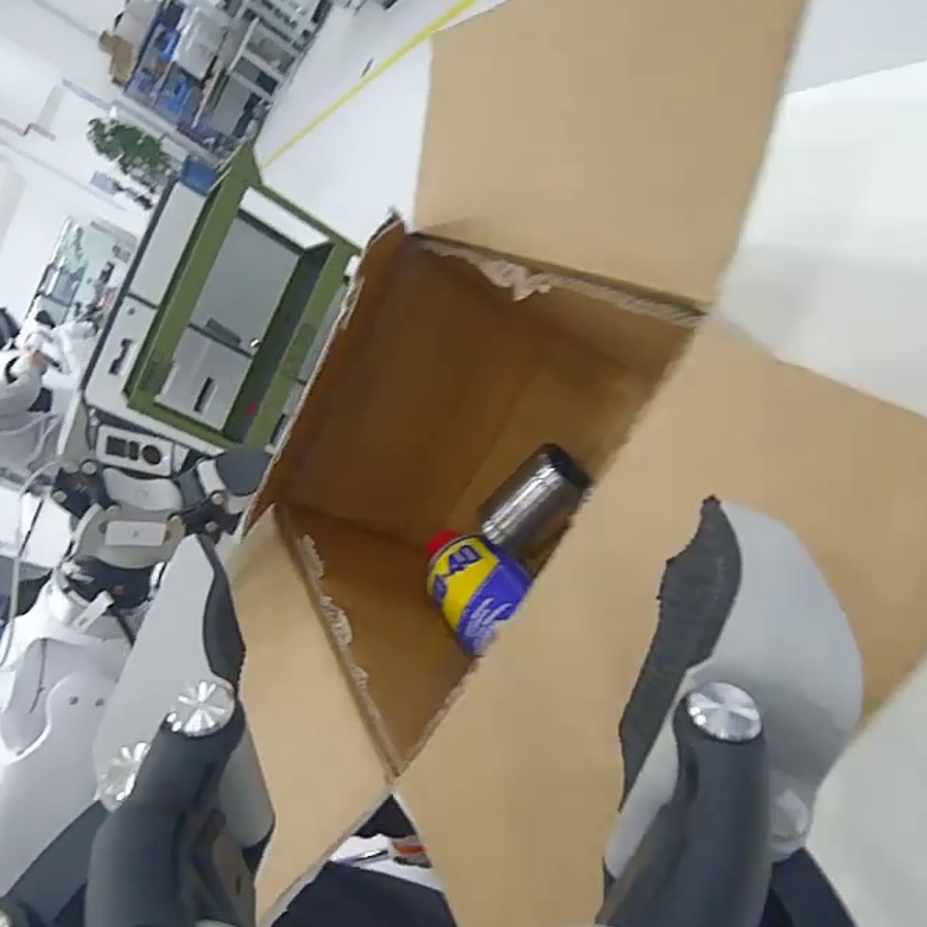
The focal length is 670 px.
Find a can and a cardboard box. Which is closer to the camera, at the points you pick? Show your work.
Can: at (477, 583), depth ≈ 43.8 cm
Cardboard box: at (600, 119), depth ≈ 27.2 cm
Compare the depths: 27.2 < 43.8
Answer: cardboard box
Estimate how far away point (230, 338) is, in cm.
202.9
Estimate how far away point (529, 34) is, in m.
0.321
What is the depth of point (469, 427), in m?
0.549
